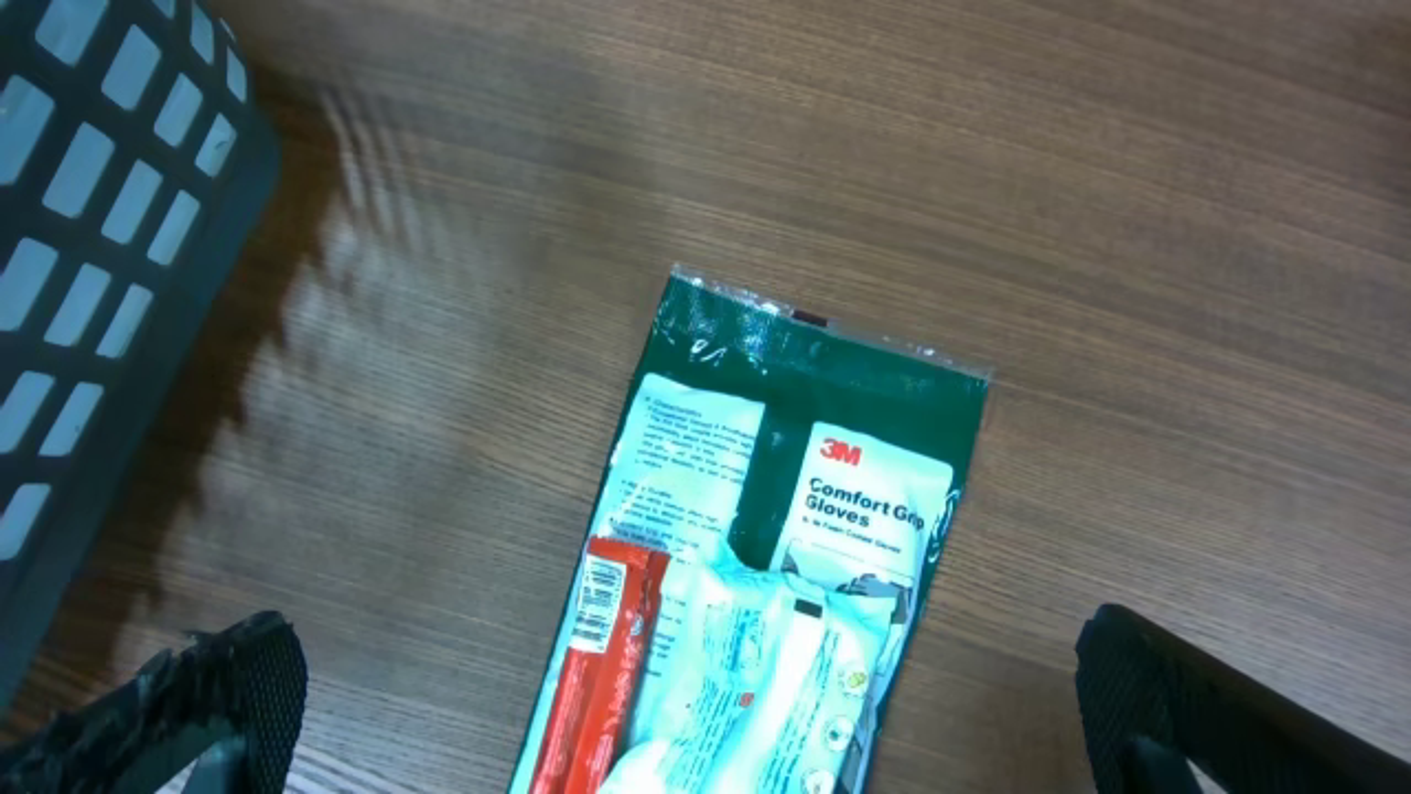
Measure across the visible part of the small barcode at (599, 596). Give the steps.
Physical size ≈ 3.2 cm
Endpoints: (588, 652), (606, 561)
Size in pixels = sqrt((606 - 588)^2 + (652 - 561)^2) = 93 px
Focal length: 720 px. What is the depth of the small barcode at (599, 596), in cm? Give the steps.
Distance = focal length * physical size / size in pixels = 720 * 3.2 / 93 = 24.8 cm
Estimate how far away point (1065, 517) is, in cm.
29.6
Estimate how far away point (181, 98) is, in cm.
23.2
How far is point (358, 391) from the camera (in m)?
0.295
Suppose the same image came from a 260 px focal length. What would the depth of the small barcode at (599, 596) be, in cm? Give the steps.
Distance = focal length * physical size / size in pixels = 260 * 3.2 / 93 = 8.9 cm
